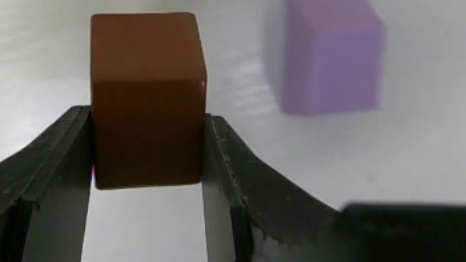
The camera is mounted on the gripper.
If a laser pointer's dot moved from the lavender block at x=334, y=29 to the brown block at x=148, y=65 on a screen displaying this picture, would it travel right or left?
Answer: left
Which way, left or right in the image, would the brown block at x=148, y=65 be shoved if the lavender block at x=334, y=29 were pushed straight into it?
Answer: left
